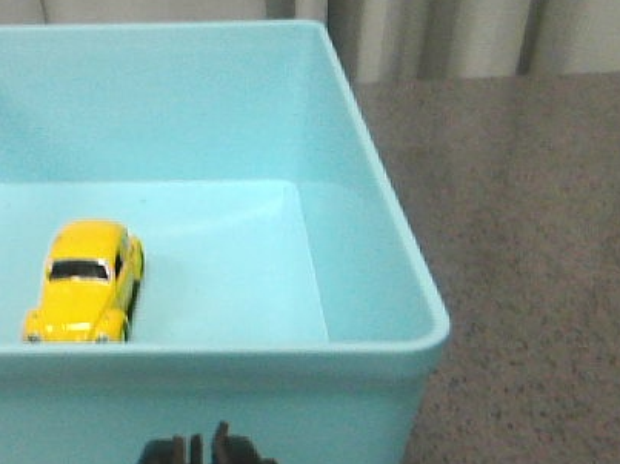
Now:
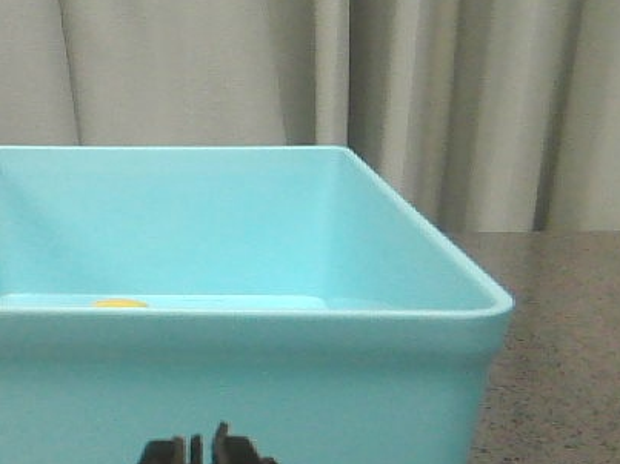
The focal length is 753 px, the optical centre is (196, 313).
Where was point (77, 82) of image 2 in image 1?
out of view
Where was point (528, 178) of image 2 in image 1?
[515, 18]
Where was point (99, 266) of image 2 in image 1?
[67, 154]
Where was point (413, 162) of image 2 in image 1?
[395, 1]
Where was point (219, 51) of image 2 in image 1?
out of view
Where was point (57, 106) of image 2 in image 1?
out of view
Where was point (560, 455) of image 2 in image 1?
[505, 375]
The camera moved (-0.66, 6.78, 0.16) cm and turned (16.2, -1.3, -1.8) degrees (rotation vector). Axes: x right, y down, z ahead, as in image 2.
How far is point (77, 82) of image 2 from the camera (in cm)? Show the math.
Same point in image 1: out of view, so can't triangulate
Depth ~ 65.6 cm
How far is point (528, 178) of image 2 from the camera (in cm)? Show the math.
Same point in image 1: (515, 18)
Lens distortion: small
Without the rotation = (515, 18) rotated by (-16.2, 1.3, 1.8) degrees = (520, 253)
Shift in y = 253 - 178 = 75 px
Pixels from centre = 253 - 313 = -60 px
Depth = (focal length * move down - pixels from centre * move ahead) / shift = (753 * 6.78 - (-60) * 0.16) / 75 = (5105.34 - (-9.6)) / 75 = 5114.94 / 75 = 68.2 cm
